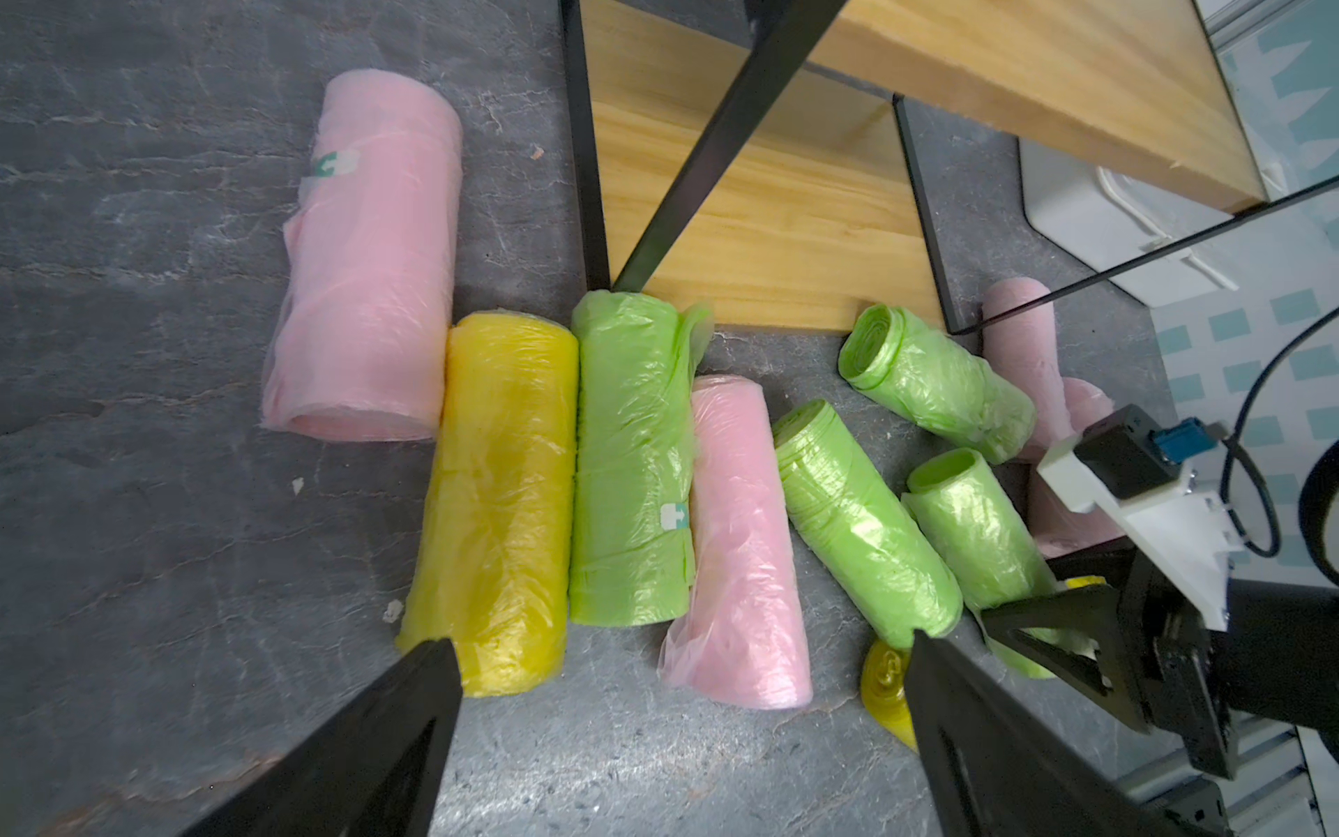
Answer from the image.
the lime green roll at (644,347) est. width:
5.0 centimetres.
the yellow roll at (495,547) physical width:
5.3 centimetres.
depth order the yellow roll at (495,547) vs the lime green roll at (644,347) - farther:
The lime green roll.
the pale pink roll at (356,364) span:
13.9 centimetres.
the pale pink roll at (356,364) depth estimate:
16.0 centimetres.
